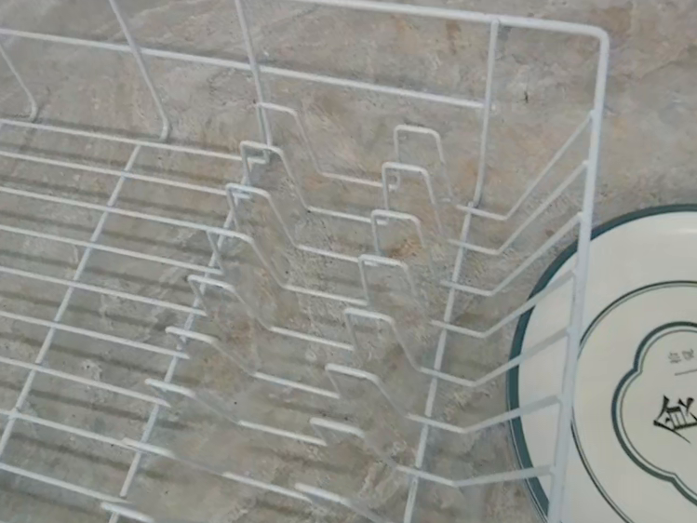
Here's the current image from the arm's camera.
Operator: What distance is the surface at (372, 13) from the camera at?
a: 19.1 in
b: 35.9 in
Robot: a
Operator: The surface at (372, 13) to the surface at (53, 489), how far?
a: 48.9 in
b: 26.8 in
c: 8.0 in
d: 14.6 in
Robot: d
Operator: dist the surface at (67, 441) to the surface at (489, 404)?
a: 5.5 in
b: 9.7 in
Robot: b
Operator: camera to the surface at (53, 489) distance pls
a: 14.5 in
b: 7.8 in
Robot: a
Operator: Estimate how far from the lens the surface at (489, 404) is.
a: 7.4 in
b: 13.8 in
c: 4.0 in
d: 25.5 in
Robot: b
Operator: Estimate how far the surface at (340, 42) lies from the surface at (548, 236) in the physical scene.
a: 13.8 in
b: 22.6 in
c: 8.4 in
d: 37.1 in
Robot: c
